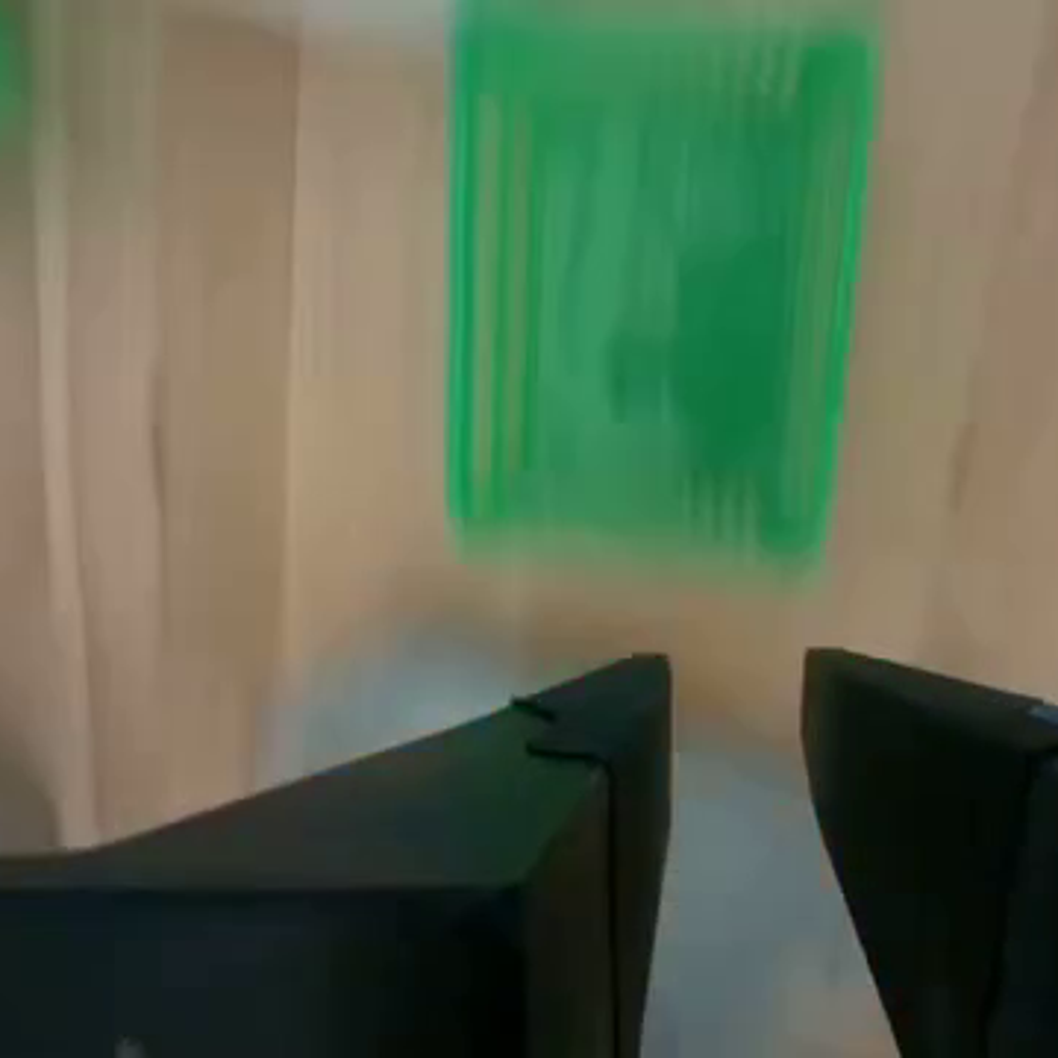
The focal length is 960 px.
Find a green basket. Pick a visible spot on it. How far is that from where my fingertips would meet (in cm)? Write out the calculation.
Where the fingertips would meet: at (728, 703), depth: about 11.0 cm
Green basket: at (662, 133), depth: about 28.3 cm
Forward = object depth - fingertip depth = 28.3 - 11.0 = 17.3 cm
Right of the fingertips: about -0.3 cm
Down from the fingertips: about -13.9 cm
Distance = sqrt(forward^2 + right^2 + down^2) = sqrt(17.3^2 + (-0.3)^2 + (-13.9)^2) = 22.2 cm
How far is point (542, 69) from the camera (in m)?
0.28
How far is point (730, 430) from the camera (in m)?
0.31
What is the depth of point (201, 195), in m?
0.30
